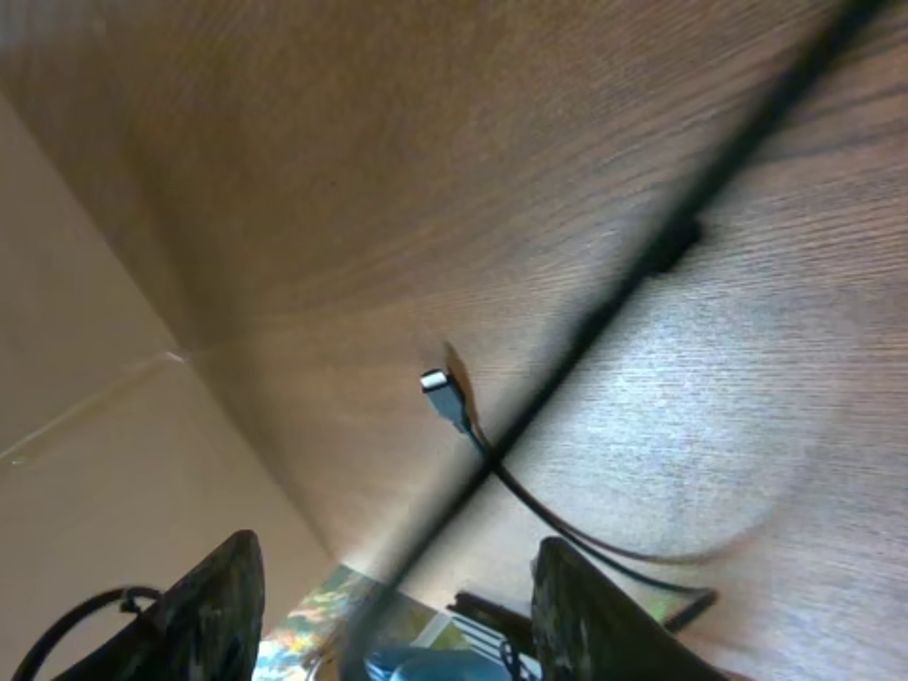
- Would you say the small plug at pixel column 437, row 386 is left or right of the gripper?
- right
- After a 0.1 m push forward along its pointing axis, is the end effector still shy of the small plug at pixel column 437, row 386? True or false?
- true
